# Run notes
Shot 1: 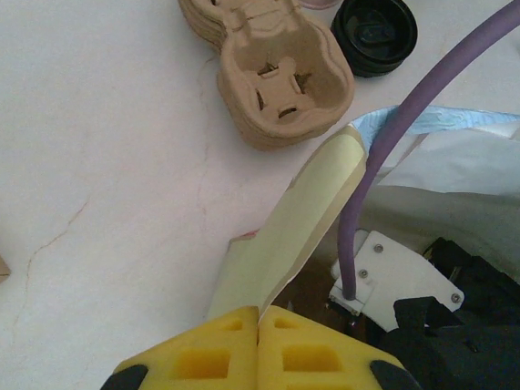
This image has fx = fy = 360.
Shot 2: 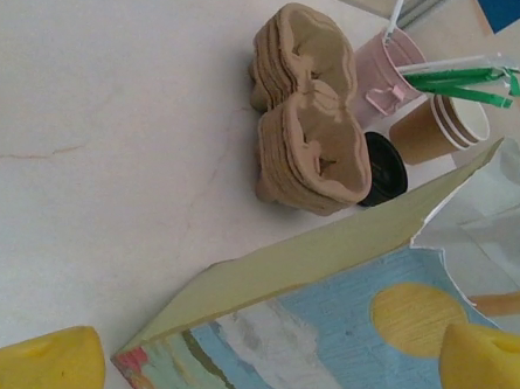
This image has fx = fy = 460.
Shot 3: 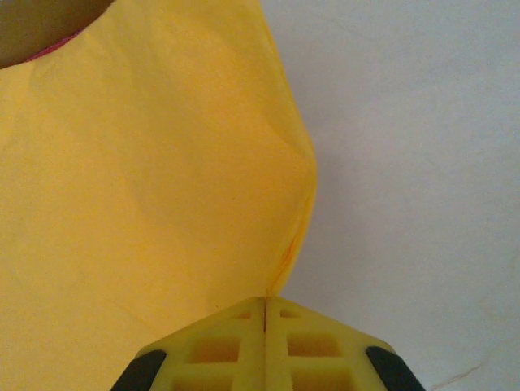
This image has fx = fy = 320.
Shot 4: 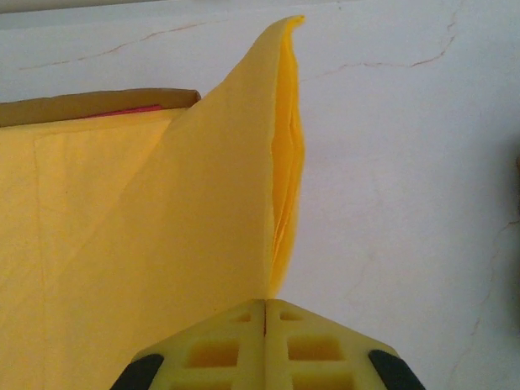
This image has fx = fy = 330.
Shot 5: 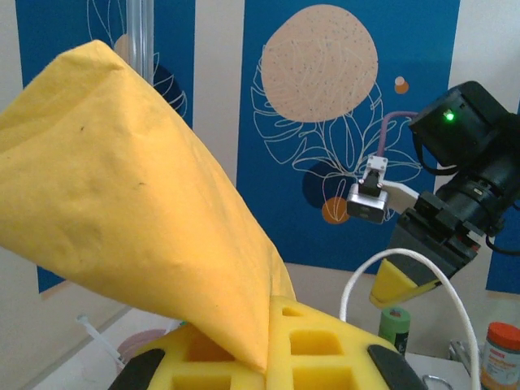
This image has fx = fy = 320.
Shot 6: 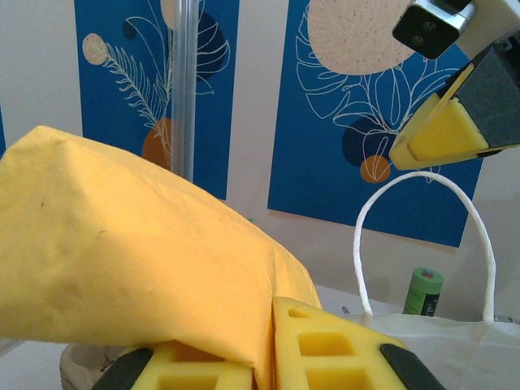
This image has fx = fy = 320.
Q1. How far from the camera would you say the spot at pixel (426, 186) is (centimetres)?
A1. 64.3 centimetres

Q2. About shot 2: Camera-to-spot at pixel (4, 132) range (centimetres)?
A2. 32.8 centimetres

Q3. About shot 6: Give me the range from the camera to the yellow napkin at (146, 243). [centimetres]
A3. 7.0 centimetres

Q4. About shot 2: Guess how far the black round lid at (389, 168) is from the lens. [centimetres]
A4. 57.9 centimetres

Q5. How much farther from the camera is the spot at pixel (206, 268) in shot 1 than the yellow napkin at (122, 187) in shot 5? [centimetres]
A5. 27.2 centimetres

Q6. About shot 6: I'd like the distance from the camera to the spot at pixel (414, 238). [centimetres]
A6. 67.2 centimetres

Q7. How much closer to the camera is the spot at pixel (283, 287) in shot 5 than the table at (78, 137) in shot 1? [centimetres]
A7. 21.4 centimetres

